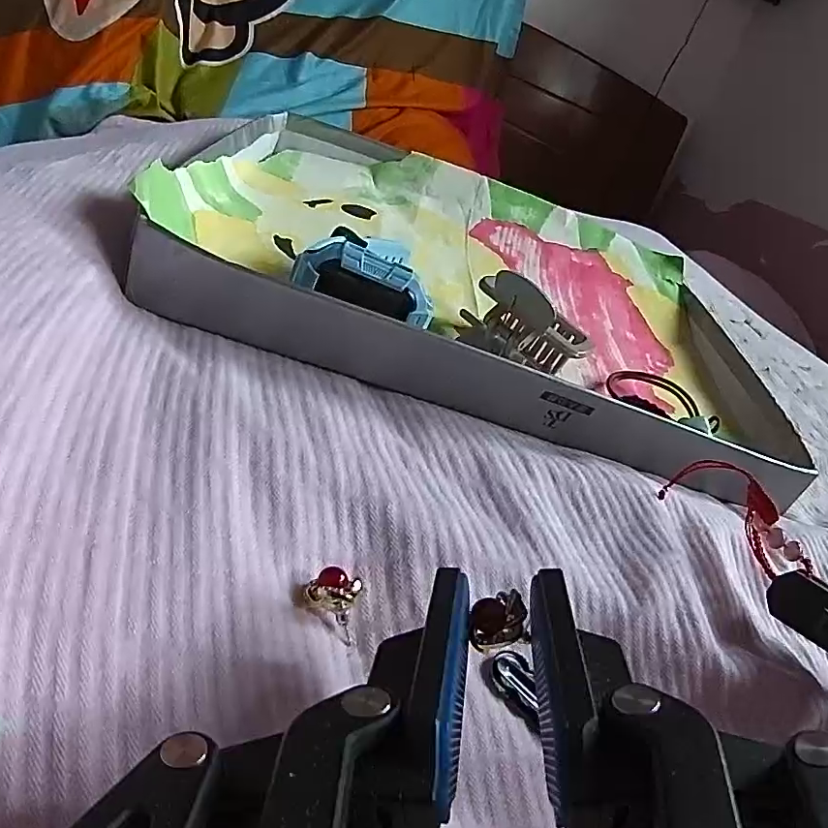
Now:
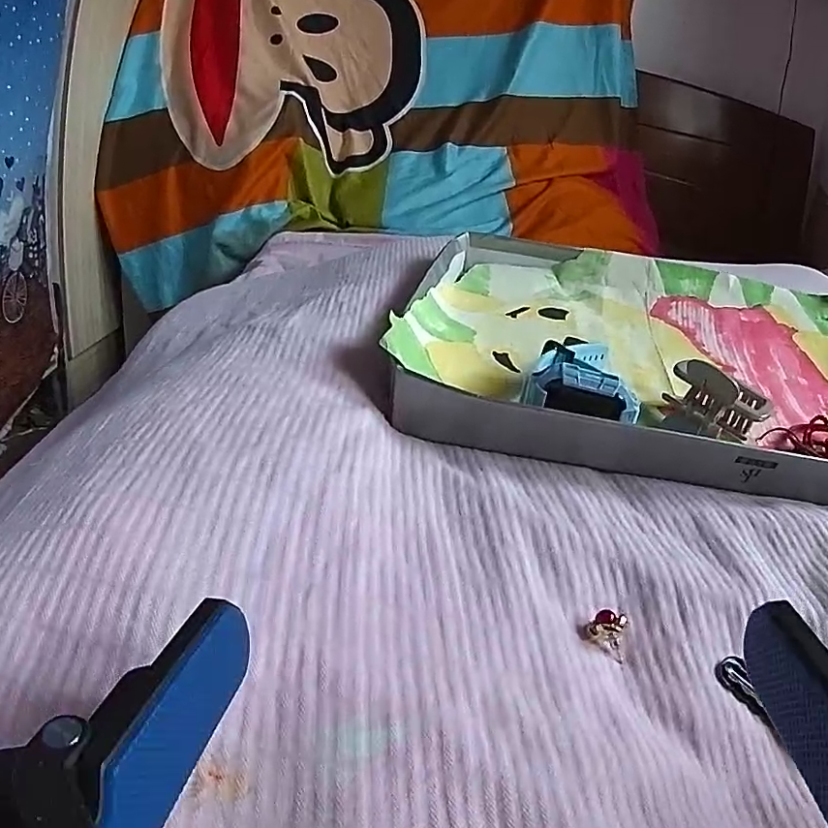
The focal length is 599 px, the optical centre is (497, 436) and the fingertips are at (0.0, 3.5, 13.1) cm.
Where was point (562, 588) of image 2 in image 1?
[277, 529]
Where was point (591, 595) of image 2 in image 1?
[317, 543]
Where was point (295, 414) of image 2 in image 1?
[2, 256]
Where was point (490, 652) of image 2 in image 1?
[151, 612]
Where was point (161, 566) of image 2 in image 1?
out of view
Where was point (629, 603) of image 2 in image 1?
[370, 562]
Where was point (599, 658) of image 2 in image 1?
[317, 636]
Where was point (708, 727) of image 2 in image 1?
[465, 750]
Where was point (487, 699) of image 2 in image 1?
[130, 690]
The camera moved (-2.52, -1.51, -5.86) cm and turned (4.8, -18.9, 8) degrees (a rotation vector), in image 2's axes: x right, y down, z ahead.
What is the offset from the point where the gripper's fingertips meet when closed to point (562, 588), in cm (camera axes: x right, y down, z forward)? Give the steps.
Same point in image 1: (277, 529)
Lens distortion: too large to triangulate
Estimated depth ≈ 20.6 cm
Right of the camera ≈ 2.3 cm
Down from the camera ≈ 5.4 cm
Offset = (right, down, depth) - fingertips = (2.3, 5.4, 20.6) - (0.0, 3.5, 13.1) = (2.3, 1.9, 7.5) cm
Would closing now pinch that exact spot? no
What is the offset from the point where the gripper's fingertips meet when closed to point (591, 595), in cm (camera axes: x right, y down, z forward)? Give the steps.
Same point in image 1: (317, 543)
Lens distortion: too large to triangulate
Estimated depth ≈ 20.7 cm
Right of the camera ≈ 3.4 cm
Down from the camera ≈ 5.7 cm
Offset = (right, down, depth) - fingertips = (3.4, 5.7, 20.7) - (0.0, 3.5, 13.1) = (3.4, 2.2, 7.6) cm
Would closing now pinch that exact spot? no
